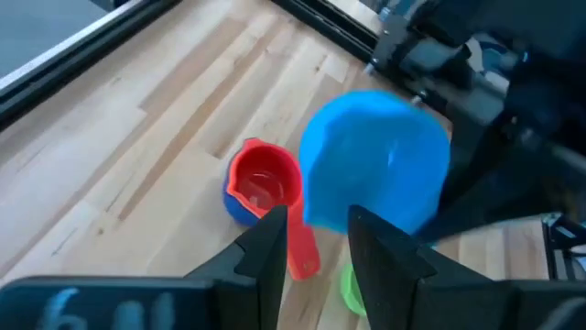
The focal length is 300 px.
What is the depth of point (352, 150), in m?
0.133
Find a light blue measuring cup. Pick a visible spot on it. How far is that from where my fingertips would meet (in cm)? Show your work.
Where the fingertips would meet: at (322, 219), depth ≈ 11.0 cm
Light blue measuring cup: at (375, 160), depth ≈ 14.1 cm
Ahead = object depth − fingertip depth = 14.1 − 11.0 = 3.1 cm
Right of the fingertips ≈ 2.8 cm
Down from the fingertips ≈ -2.2 cm
Straight-line distance = √(ahead² + right² + down²) = √(3.1² + 2.8² + (-2.2)²) = 4.7 cm
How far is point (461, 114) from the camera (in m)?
0.161
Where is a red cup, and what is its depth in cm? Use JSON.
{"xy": [264, 181], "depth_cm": 34.3}
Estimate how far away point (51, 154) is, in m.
0.287
